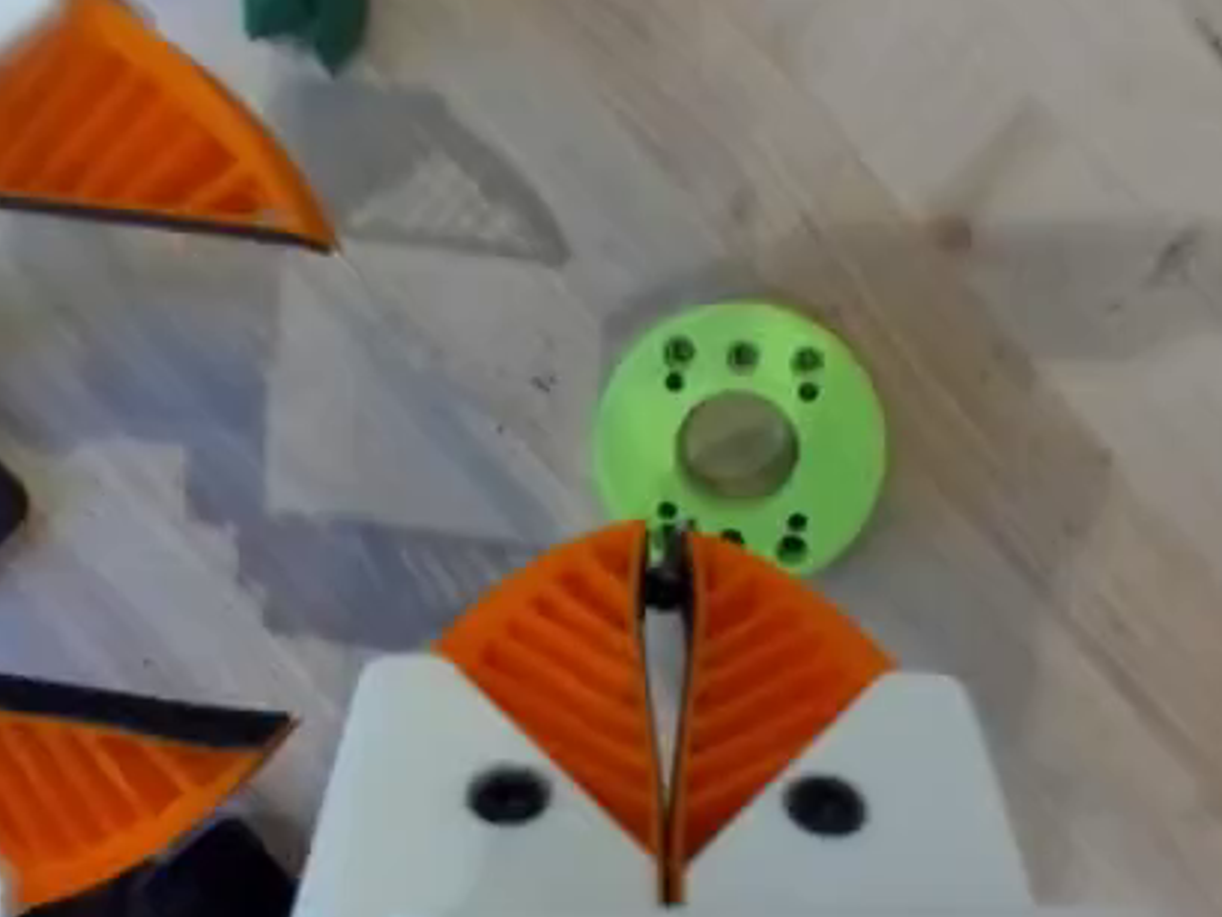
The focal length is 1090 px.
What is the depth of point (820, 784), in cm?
14.2
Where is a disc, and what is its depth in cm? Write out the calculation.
Position in the image: (745, 434)
Edges: (604, 395), (886, 463)
Span in the image = sqrt((886 - 604)^2 + (463 - 395)^2) = 290 px
Physical span: about 8.8 cm
Distance from the camera = focal length * physical span / span in the image = 1090 * 8.8 / 290 = 33.1 cm
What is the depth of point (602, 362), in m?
0.353
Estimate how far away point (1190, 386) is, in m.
0.329
